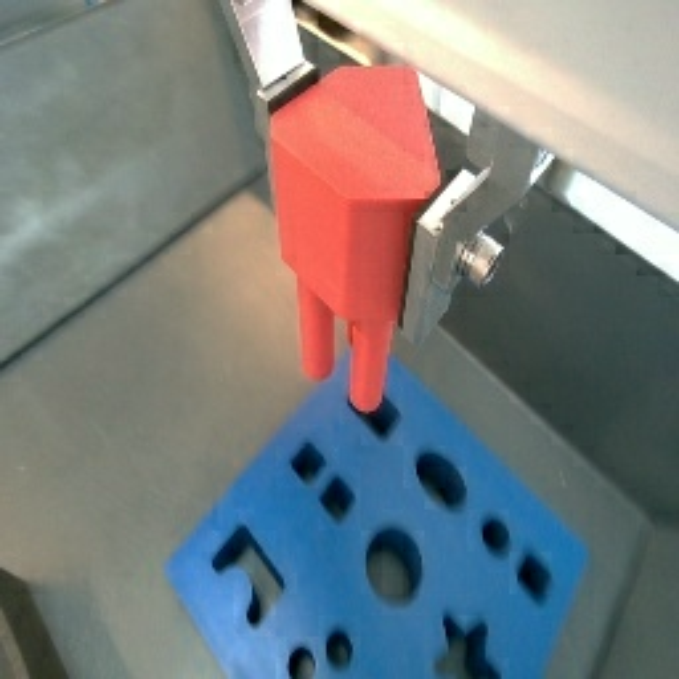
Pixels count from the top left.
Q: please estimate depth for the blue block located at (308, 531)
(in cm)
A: 31.8 centimetres.
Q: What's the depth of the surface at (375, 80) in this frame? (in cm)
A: 13.7 centimetres.
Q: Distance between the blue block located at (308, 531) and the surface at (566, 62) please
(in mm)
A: 297 millimetres.
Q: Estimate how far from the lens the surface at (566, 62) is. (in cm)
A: 6.3 centimetres.
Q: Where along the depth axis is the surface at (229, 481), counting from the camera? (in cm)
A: 38.3 centimetres.
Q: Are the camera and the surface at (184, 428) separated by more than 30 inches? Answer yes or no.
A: No.
